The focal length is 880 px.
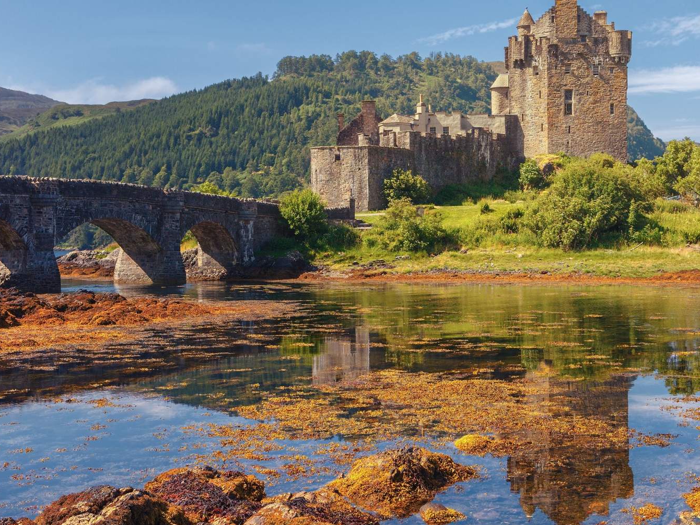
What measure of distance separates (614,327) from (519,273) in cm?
2412

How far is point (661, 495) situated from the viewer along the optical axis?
10228mm

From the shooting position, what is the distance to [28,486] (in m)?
10.9

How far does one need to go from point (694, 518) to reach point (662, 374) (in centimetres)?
889

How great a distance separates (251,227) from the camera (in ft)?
193

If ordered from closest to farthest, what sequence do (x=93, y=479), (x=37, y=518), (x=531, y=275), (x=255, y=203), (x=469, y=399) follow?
(x=37, y=518), (x=93, y=479), (x=469, y=399), (x=531, y=275), (x=255, y=203)

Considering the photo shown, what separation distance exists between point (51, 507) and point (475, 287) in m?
38.5

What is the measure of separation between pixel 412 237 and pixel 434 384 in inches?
1620

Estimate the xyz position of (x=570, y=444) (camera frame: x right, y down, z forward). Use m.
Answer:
(3.10, 2.57, 12.30)

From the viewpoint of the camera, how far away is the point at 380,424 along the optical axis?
13.9 meters

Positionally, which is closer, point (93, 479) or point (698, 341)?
point (93, 479)

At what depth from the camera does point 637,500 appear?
10062mm

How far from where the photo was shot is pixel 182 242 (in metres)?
65.8

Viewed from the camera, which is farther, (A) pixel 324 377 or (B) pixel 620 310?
(B) pixel 620 310

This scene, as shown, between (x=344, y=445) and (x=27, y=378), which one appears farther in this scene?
(x=27, y=378)

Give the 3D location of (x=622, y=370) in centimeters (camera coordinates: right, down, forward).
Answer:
(578, 228, 1843)

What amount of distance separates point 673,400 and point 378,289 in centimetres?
3112

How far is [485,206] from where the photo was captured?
64001 mm

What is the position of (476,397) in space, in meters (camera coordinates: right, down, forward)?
(2.27, 2.43, 15.77)

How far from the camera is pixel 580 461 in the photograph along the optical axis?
37.7 ft

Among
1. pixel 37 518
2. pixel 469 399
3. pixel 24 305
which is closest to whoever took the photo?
pixel 37 518

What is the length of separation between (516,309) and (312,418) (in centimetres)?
1943

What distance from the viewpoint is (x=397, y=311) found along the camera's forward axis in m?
32.6
